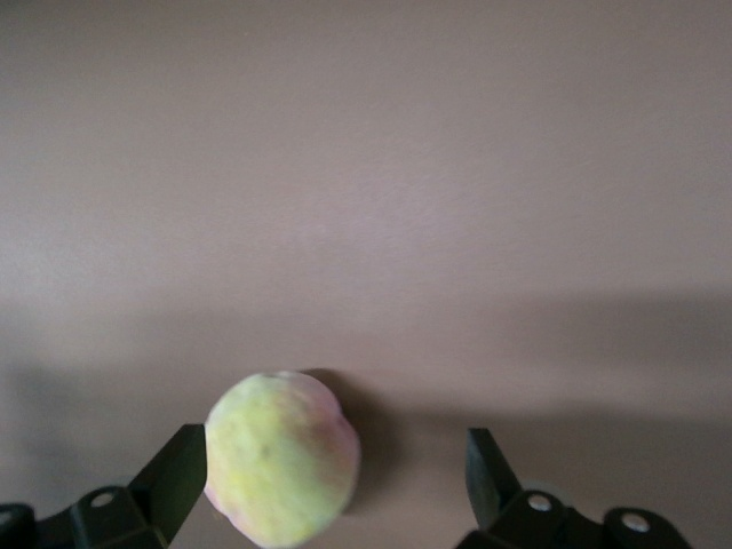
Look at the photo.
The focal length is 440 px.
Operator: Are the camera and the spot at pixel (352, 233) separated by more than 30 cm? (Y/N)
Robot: N
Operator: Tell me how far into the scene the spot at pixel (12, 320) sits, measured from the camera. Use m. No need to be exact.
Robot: 0.35 m
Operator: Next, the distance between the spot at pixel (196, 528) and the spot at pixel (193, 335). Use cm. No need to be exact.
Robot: 13 cm
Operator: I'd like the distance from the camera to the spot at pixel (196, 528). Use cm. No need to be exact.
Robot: 29 cm
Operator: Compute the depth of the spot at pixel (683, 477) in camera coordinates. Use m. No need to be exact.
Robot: 0.19 m
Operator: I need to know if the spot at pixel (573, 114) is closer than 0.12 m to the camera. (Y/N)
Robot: N
